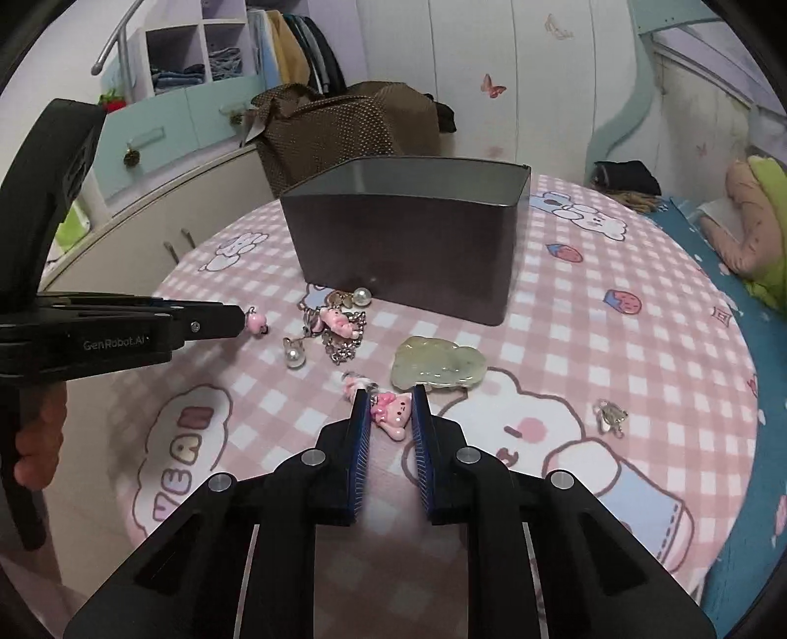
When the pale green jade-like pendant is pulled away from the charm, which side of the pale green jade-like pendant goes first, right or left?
Right.
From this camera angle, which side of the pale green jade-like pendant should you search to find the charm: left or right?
Left.
